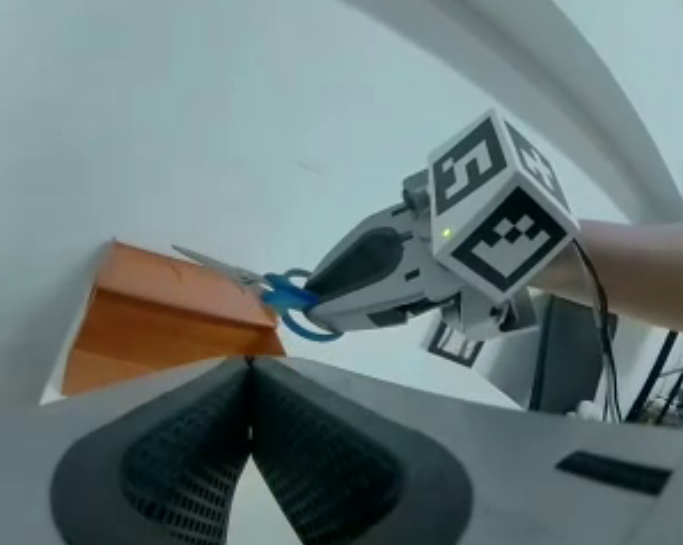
### What's the camera's distance to pixel (544, 378)? I need it in cm.
101.0 cm.

### What's the camera's distance to pixel (560, 163)? I need it in cm.
96.0 cm.

### What's the camera's distance to pixel (312, 385)? I need it in cm.
9.9 cm.

### What's the camera's distance to pixel (237, 131)? I need it in cm.
50.5 cm.

### What's the camera's distance to pixel (473, 74)? I need it in cm.
70.1 cm.

### What's the camera's distance to pixel (324, 218)? I need it in cm.
63.7 cm.

### What depth would a depth sensor at the camera report for pixel (97, 241)? I need it in cm.
45.7 cm.

### What's the straight distance from pixel (97, 241) over to pixel (560, 163)? I need it in cm.
118.0 cm.

